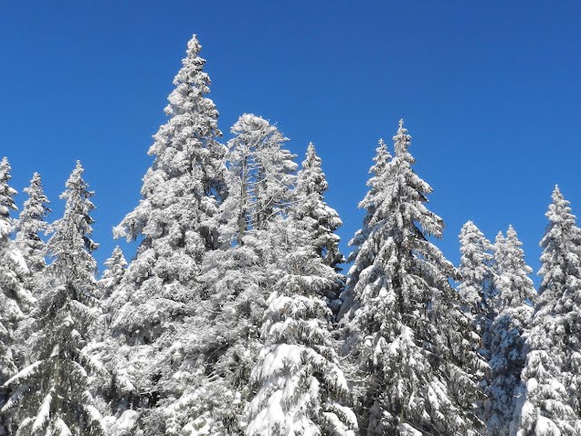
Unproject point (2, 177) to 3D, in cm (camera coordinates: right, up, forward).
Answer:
(-1181, 162, 2605)

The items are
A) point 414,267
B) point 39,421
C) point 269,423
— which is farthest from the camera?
point 414,267

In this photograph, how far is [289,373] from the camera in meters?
18.2

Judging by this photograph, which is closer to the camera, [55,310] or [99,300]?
[55,310]

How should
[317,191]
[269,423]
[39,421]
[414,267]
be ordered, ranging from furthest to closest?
[317,191], [414,267], [39,421], [269,423]

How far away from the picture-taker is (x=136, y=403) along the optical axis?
26129 mm

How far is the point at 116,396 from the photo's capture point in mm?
26261

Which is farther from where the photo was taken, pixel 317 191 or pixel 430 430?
pixel 317 191

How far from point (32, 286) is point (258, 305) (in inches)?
405

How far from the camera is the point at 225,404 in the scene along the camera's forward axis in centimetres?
2215

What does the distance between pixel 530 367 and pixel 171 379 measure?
622 inches

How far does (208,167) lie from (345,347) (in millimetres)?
10411

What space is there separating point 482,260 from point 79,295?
24199 millimetres

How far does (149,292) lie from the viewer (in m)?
25.7

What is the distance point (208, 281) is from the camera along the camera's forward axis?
83.2ft

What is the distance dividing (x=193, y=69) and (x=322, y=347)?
1660 cm

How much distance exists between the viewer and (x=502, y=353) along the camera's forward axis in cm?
3368

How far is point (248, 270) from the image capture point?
23820 mm

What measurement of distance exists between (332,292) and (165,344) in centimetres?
934

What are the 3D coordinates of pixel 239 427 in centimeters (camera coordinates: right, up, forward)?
(-182, -752, 2207)

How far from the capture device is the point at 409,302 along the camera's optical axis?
25.0m

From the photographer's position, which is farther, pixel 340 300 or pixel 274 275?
pixel 340 300

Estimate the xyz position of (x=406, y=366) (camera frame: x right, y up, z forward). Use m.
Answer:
(4.41, -5.61, 23.26)
